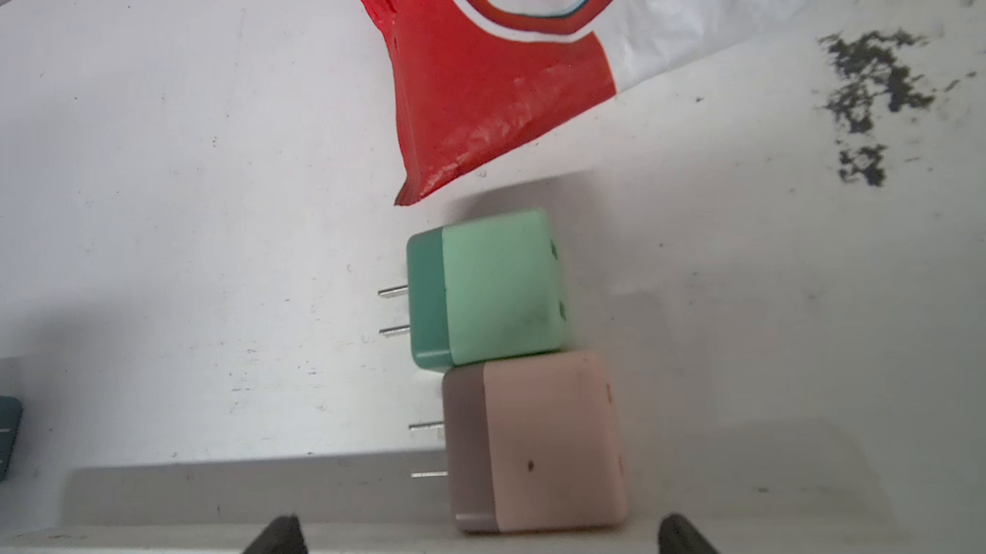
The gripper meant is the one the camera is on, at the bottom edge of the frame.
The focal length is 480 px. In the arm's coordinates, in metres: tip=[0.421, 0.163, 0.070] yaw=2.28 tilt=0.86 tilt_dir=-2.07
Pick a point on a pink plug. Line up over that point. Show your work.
Pink plug: at (536, 441)
Going straight down, the gripper lands at: (519, 515)
Offset right in the picture ≈ 0.006 m
Offset up in the picture ≈ 0.016 m
Picture right, in the arm's axes = (cos(yaw), sin(yaw)) = (cos(2.28), sin(2.28)) = (-0.651, 0.759)
Picture up, in the arm's axes = (-sin(yaw), cos(yaw)) = (-0.759, -0.651)
Move = offset right · picture right + offset up · picture up = 0.006 · (-0.651, 0.759) + 0.016 · (-0.759, -0.651) = (-0.016, -0.006) m
Target = tip + move = (0.421, 0.163) + (-0.016, -0.006) = (0.405, 0.157) m
Length of the move = √((-0.016)² + (-0.006)²) = 0.017 m
Lined up before moving (within 0.02 m)? 0.017 < 0.02, so yes
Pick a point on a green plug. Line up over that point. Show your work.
Green plug: at (493, 288)
Going straight down, the gripper lands at: (519, 515)
Offset right in the picture ≈ -0.005 m
Offset up in the picture ≈ 0.056 m
Picture right, in the arm's axes = (cos(yaw), sin(yaw)) = (cos(2.28), sin(2.28)) = (-0.651, 0.759)
Picture up, in the arm's axes = (-sin(yaw), cos(yaw)) = (-0.759, -0.651)
Move = offset right · picture right + offset up · picture up = -0.005 · (-0.651, 0.759) + 0.056 · (-0.759, -0.651) = (-0.039, -0.040) m
Target = tip + move = (0.421, 0.163) + (-0.039, -0.040) = (0.382, 0.123) m
Length of the move = √((-0.039)² + (-0.040)²) = 0.056 m
Lined up before moving (within 0.02 m)? 0.056 ≥ 0.02, so no
